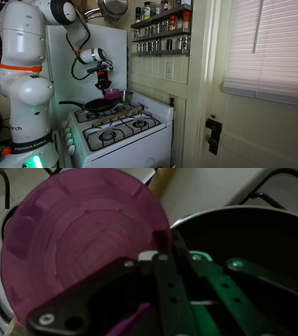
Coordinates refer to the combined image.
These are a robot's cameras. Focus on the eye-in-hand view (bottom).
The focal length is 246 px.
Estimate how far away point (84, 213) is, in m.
0.186
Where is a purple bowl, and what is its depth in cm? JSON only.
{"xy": [90, 233], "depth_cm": 19.1}
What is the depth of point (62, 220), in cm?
18.5
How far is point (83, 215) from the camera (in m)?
0.187
